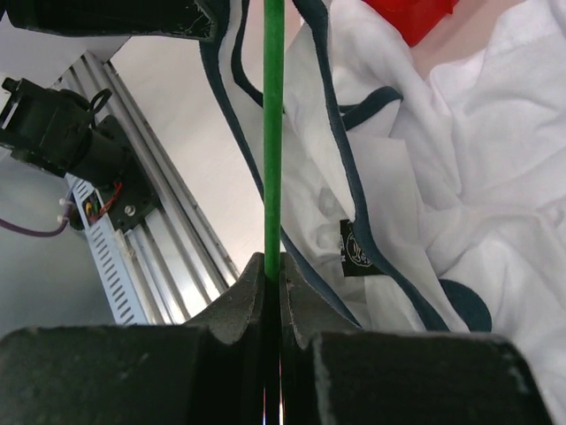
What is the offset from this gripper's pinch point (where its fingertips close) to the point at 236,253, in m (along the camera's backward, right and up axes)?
(-0.210, -0.044, -0.019)

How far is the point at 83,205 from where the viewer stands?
1.604 ft

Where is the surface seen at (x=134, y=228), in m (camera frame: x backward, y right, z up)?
(-0.430, -0.184, -0.017)

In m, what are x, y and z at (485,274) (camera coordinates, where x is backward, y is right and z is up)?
(-0.199, 0.117, -0.034)

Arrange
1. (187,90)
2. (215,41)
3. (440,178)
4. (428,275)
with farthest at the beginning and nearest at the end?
1. (187,90)
2. (440,178)
3. (428,275)
4. (215,41)

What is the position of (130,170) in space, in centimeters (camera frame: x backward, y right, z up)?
(-45.3, -20.0, 5.9)

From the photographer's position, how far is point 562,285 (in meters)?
0.163

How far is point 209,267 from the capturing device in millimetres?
369

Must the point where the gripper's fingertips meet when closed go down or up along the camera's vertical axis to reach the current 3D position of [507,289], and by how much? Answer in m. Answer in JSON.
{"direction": "down", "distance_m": 0.021}

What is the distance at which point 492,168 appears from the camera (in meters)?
0.230

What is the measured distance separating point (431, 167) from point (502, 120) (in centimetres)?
5.2

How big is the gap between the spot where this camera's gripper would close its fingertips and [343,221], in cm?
9.5

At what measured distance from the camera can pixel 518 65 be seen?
20.4 cm

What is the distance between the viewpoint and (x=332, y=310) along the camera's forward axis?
0.089 meters

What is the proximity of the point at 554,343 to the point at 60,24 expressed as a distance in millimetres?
275

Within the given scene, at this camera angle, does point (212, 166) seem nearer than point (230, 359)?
No

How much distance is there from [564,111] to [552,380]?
0.150 metres

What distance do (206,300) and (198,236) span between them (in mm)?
75

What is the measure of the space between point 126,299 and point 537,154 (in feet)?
1.339

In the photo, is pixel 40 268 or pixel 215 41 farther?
pixel 40 268

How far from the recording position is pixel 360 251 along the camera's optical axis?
22.4 cm

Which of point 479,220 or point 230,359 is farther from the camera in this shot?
point 479,220

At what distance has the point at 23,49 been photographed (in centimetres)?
57.3

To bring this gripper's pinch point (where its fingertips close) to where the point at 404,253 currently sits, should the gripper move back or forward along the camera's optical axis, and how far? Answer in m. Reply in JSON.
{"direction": "forward", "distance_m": 0.062}

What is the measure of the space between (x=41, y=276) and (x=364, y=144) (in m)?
0.487

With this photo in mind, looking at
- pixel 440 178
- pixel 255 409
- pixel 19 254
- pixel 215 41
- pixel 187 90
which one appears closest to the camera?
pixel 255 409

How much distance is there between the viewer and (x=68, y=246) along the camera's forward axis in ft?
1.564
